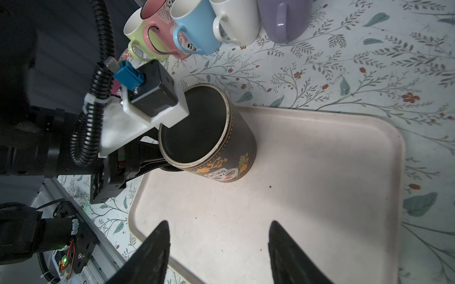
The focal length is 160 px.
- If the red mug at (155, 16) were shoved straight away from the handle at (282, 11), which way would it slide in the camera's view, right or left?
- Left
- If the handle at (282, 11) tows the red mug at (155, 16) behind it, which way is the pair heading in the image, left or right?
- Right
